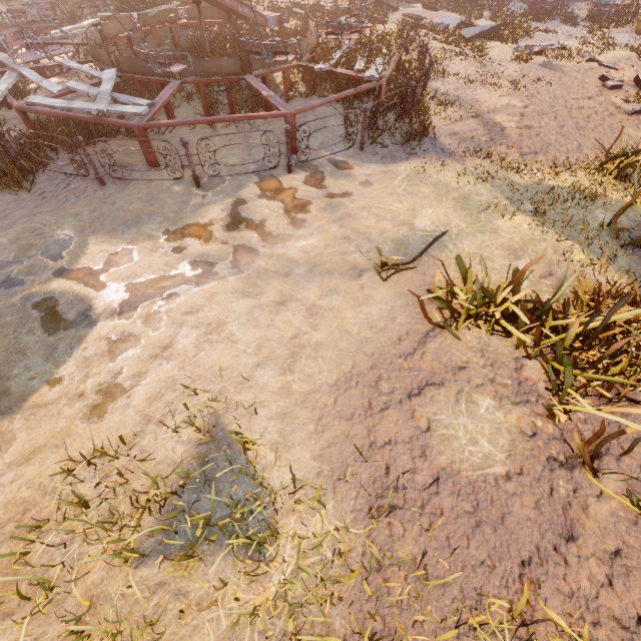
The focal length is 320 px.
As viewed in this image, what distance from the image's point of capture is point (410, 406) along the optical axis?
3725mm

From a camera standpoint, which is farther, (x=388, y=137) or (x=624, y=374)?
(x=388, y=137)

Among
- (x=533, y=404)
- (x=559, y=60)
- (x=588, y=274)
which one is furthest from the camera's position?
(x=559, y=60)

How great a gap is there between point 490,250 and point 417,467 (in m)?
3.87

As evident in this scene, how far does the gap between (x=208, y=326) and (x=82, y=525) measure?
7.99 ft

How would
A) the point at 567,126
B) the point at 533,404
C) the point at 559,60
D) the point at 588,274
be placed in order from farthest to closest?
the point at 559,60 > the point at 567,126 > the point at 588,274 > the point at 533,404

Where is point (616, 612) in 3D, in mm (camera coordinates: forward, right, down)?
(2646, 2444, 2411)

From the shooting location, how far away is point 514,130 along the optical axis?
8062 millimetres

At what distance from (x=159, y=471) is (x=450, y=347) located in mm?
3692

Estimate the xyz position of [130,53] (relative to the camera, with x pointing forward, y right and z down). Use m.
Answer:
(13.24, -7.84, -11.03)

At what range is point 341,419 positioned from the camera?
12.0 feet

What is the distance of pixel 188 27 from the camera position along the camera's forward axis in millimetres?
13461

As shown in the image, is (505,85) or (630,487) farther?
(505,85)

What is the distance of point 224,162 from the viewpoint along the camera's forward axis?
745cm

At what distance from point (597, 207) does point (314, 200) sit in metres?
5.31

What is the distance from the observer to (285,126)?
20.9 feet

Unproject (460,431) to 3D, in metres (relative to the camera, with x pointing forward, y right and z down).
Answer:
(3.55, 1.55, 1.23)

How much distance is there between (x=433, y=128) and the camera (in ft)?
24.7

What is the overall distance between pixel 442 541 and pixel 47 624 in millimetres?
3403

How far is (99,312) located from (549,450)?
19.6 ft

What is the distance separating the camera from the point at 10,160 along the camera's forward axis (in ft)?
22.9

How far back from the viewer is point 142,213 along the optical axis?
6184 millimetres

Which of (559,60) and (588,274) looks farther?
(559,60)
